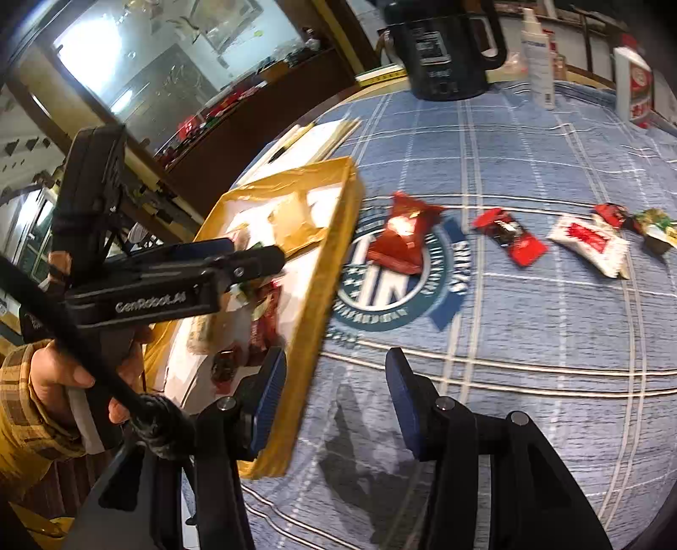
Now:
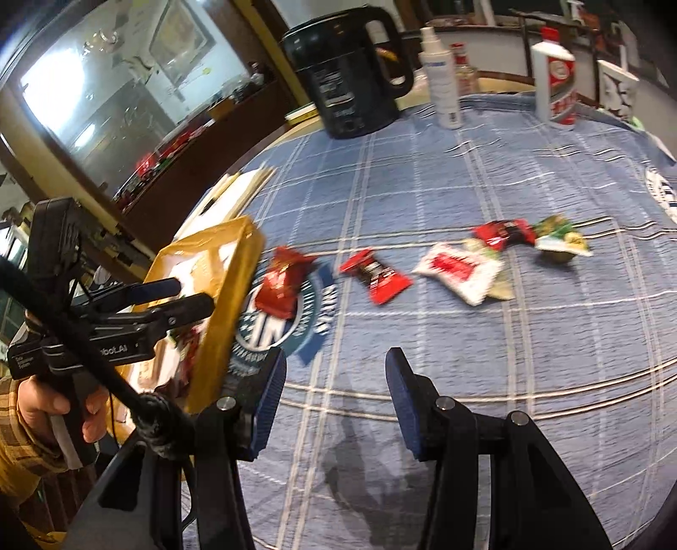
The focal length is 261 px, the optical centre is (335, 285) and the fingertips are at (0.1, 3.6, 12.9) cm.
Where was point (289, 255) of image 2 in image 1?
[414, 202]
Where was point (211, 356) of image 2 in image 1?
[312, 313]
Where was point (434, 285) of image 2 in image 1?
[567, 254]
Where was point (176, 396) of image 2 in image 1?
[243, 365]
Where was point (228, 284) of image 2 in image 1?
[335, 227]
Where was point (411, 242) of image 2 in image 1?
[538, 208]
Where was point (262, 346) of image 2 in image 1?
[377, 305]
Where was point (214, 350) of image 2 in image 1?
[317, 305]
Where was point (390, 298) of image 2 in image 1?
[532, 260]
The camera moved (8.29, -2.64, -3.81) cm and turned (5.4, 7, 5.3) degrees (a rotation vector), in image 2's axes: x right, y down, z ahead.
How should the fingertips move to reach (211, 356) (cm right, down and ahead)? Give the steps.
In image 1: (312, 313)
Lens distortion: too large to triangulate
Depth by eye ≈ 22.6 cm
Right of the camera ≈ -12.1 cm
Down from the camera ≈ 6.9 cm
Offset = (right, down, depth) - fingertips = (-12.1, 6.9, 22.6) - (0.1, 3.6, 12.9) = (-12.2, 3.3, 9.7) cm
Between the fingers? no
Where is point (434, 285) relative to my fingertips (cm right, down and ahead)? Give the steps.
In image 1: (567, 254)
Lens distortion: too large to triangulate
Depth by eye ≈ 21.1 cm
Right of the camera ≈ 8.4 cm
Down from the camera ≈ 0.0 cm
Offset = (right, down, depth) - fingertips = (8.4, 0.0, 21.1) - (0.1, 3.6, 12.9) = (8.3, -3.6, 8.2) cm
Between the fingers? no
